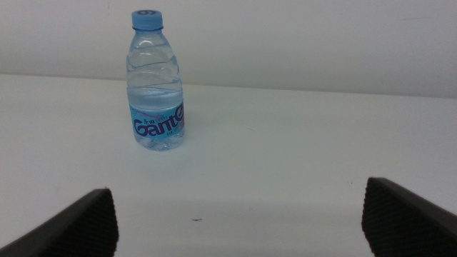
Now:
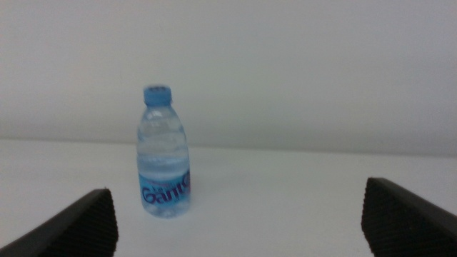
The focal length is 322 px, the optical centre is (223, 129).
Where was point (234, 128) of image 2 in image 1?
[230, 65]
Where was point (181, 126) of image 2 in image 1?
[173, 56]
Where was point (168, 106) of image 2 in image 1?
[158, 32]
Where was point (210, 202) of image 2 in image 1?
[204, 137]
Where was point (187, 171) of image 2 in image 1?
[180, 104]
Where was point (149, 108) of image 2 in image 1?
[138, 34]
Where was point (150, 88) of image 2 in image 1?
[138, 12]
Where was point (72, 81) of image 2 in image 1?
[56, 9]
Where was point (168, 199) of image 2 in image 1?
[161, 132]
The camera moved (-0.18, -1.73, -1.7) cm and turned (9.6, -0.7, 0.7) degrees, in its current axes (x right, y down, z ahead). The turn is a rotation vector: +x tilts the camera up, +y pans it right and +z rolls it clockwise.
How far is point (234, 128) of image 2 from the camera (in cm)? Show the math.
Match in image 1: (230, 65)
Lens distortion: small
Corrected for the turn = (230, 65) rotated by (-9.6, 0.7, -0.7) degrees = (233, 120)
Shift in y = 120 - 128 = -8 px, too small to triangulate
Depth by eye ~ 66.0 cm
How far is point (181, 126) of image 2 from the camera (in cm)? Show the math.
Match in image 1: (173, 56)
Lens distortion: small
Corrected for the turn = (173, 56) rotated by (-9.6, 0.7, -0.7) degrees = (178, 112)
Shift in y = 112 - 126 = -14 px
Pixels from centre = 112 - 129 = -17 px
Depth = (focal length * move down - pixels from centre * move ahead) / shift = (322 * (-1.73) - (-17) * (-1.7)) / (-14) = (-557.06 - 28.9) / (-14) = -585.96 / (-14) = 41.9 cm
